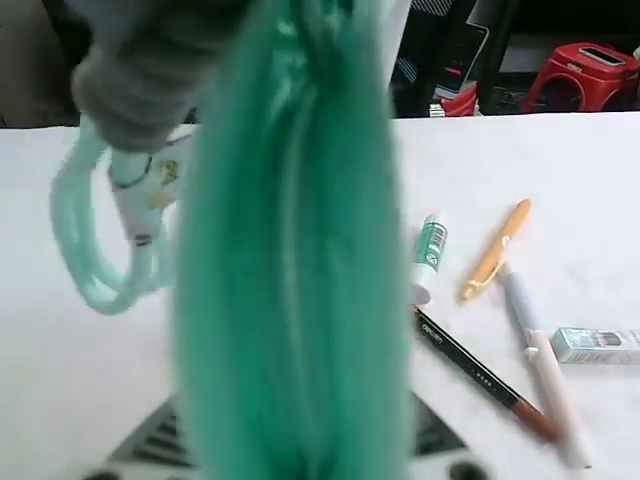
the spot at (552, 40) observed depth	197.5 centimetres
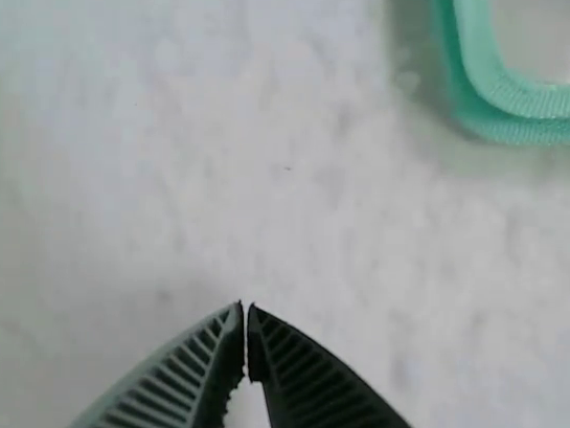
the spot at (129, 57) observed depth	19.4 centimetres
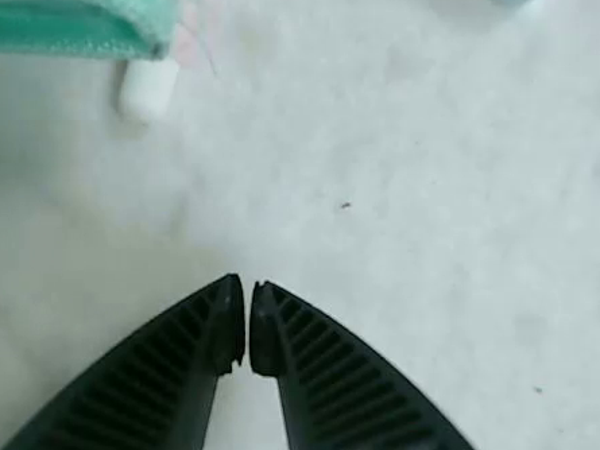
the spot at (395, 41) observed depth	18.5 centimetres
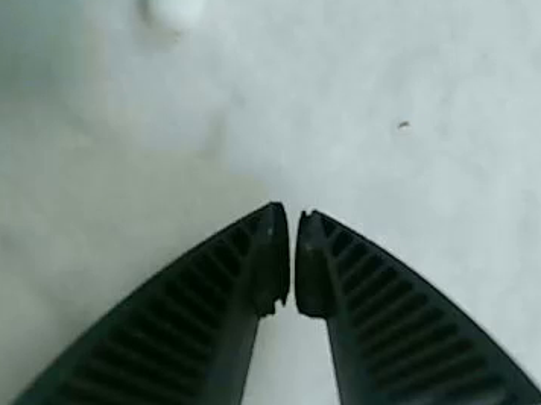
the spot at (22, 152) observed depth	16.7 centimetres
